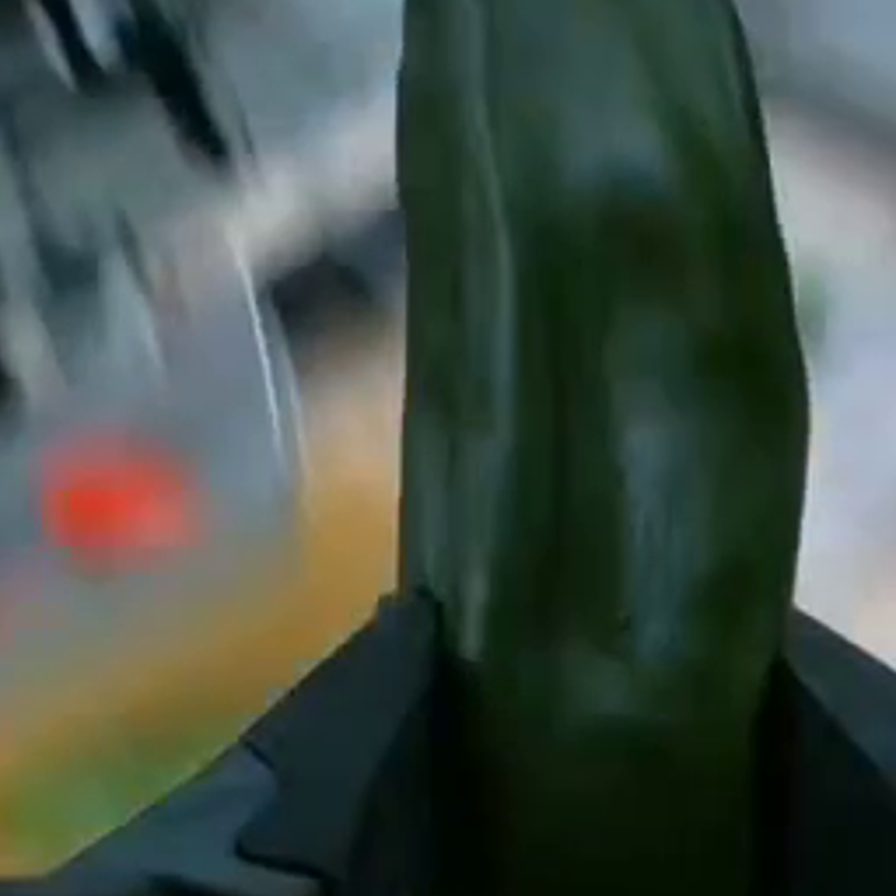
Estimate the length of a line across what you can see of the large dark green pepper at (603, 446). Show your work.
Actual size ≈ 3.6 cm
Edges: (406, 448), (802, 444)
Apparent size = √((802 − 406)² + (448 − 444)²) = 396 px
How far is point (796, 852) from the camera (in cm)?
8.6
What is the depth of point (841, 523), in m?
0.333
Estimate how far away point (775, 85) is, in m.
0.488
